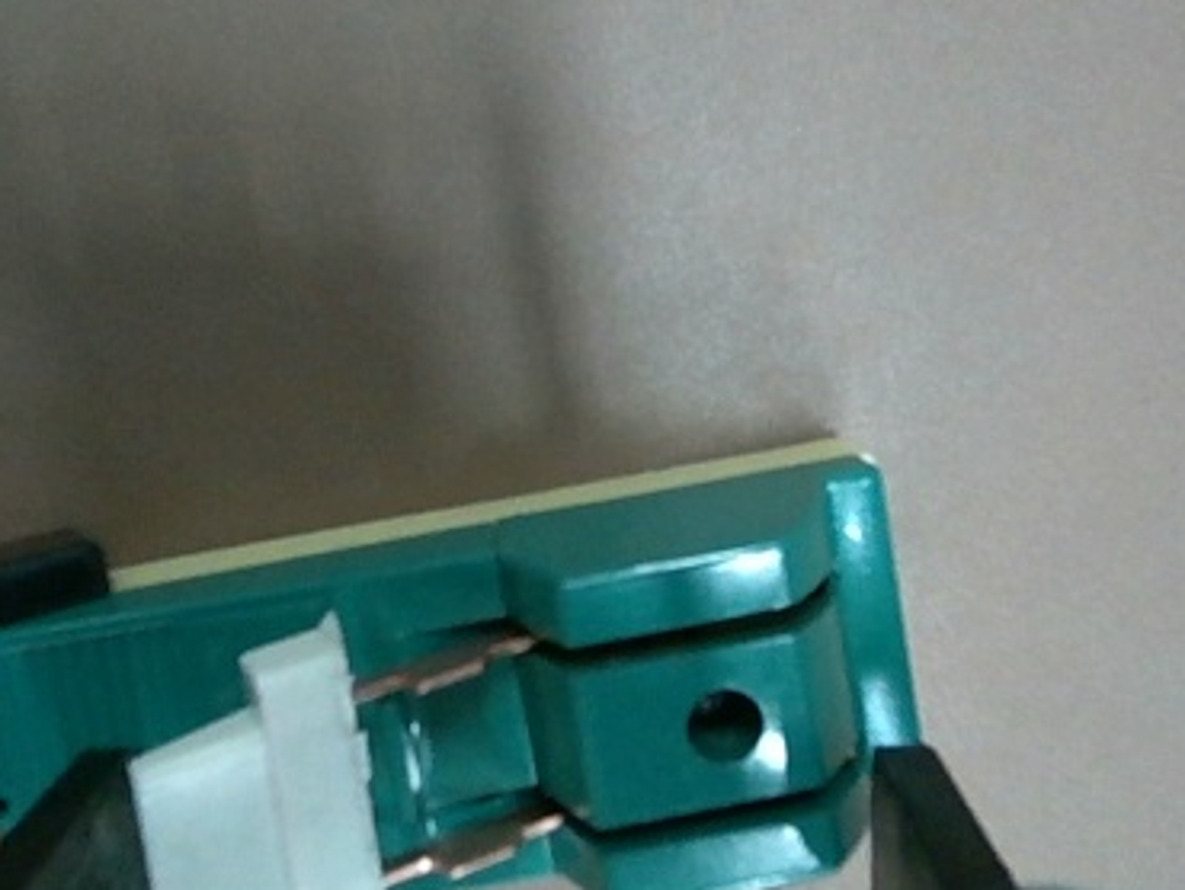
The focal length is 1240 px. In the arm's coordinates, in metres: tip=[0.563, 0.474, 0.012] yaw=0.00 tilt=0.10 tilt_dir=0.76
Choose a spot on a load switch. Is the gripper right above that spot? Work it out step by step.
Load switch: at (517, 689)
Going straight down, the gripper lands at: (506, 791)
Gap right in the picture ≈ 0.001 m
Gap up in the picture ≈ 0.017 m
Picture right, in the arm's axes = (cos(yaw), sin(yaw)) = (cos(0.00), sin(0.00)) = (1.000, 0.000)
Picture up, in the arm's axes = (-sin(yaw), cos(yaw)) = (0.000, 1.000)
Move = gap right * picture right + gap up * picture up = 0.001 * (1.000, 0.000) + 0.017 * (0.000, 1.000) = (0.001, 0.017) m
New position = tip + move = (0.563, 0.474) + (0.001, 0.017) = (0.564, 0.491) m
Length of the move = sqrt(0.001^2 + 0.017^2) = 0.017 m
Lined up (within 0.02 m)? 0.017 < 0.02, so yes
